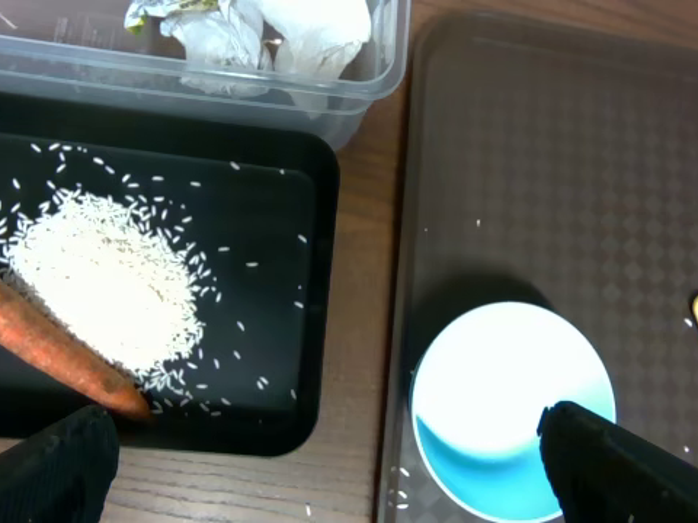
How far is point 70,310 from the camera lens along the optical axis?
0.908 ft

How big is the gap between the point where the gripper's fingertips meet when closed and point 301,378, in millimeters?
204

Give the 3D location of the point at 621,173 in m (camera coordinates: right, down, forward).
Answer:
(0.204, -0.066, 0.362)

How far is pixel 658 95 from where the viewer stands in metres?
0.381

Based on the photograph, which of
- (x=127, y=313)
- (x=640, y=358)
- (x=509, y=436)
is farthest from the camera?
(x=640, y=358)

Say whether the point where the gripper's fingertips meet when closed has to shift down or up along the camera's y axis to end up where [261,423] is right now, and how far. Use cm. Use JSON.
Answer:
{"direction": "down", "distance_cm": 6.5}

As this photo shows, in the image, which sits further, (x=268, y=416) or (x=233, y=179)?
(x=233, y=179)

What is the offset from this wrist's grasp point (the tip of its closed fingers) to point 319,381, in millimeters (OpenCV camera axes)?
(-12, 36, 181)

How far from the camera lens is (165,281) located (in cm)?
29.0

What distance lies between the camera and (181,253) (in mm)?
296

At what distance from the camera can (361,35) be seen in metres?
0.280

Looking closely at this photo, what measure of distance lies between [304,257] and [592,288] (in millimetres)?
204

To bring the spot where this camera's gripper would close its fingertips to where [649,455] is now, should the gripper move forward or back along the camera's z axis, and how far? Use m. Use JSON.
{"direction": "back", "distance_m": 0.024}

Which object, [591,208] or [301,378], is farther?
[591,208]

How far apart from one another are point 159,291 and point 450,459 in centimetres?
20.8

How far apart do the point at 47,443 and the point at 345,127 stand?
24.7cm

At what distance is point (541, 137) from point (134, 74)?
11.02 inches

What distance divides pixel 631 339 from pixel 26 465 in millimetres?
366

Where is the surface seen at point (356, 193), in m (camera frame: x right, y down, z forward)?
(0.005, -0.046, 0.326)

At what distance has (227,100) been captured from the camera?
10.06 inches

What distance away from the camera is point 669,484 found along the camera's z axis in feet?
0.207

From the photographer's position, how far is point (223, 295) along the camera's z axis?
29.6 centimetres

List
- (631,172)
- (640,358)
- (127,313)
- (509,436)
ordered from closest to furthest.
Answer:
(127,313), (509,436), (640,358), (631,172)

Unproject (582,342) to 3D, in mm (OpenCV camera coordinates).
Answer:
(136, 47, 282)

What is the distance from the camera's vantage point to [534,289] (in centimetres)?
33.2

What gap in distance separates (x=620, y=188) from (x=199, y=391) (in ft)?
1.084

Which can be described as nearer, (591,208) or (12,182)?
(12,182)
